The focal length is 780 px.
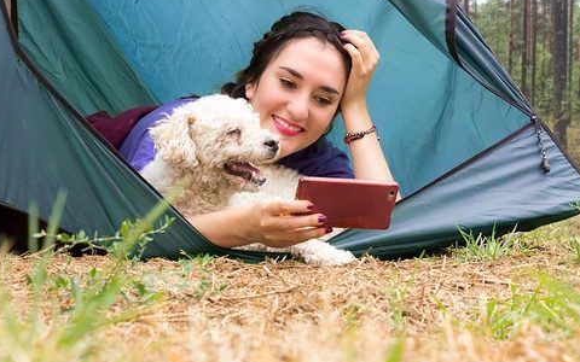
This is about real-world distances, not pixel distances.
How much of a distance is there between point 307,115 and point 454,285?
1103 mm

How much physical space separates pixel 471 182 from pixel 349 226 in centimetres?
87

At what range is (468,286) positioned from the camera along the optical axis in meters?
2.16

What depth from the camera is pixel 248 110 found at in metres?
2.82

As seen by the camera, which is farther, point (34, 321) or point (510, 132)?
point (510, 132)

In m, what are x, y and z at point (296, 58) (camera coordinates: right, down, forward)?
(0.03, -0.48, 3.05)

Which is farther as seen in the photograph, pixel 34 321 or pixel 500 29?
pixel 500 29

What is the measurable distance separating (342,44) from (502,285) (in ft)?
4.42

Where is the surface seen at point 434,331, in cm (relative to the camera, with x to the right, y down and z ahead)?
(28, 29, 149)

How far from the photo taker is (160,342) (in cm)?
120

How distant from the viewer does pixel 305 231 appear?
2.44 meters

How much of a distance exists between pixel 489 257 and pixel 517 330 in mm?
1459

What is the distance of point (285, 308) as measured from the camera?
1.74m

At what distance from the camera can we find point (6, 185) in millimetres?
2443

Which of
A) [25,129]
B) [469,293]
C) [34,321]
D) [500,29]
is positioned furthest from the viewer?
[500,29]

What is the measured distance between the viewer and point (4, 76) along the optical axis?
2.41 meters

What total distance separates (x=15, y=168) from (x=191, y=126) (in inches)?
23.6

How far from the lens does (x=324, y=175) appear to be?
3242mm

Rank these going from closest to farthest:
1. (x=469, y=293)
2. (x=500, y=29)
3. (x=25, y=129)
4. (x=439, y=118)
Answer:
(x=469, y=293) < (x=25, y=129) < (x=439, y=118) < (x=500, y=29)

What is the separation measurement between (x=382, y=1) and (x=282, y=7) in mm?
502

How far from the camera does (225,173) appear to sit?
282 centimetres

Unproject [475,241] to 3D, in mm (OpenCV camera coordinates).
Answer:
(697, 230, 2901)
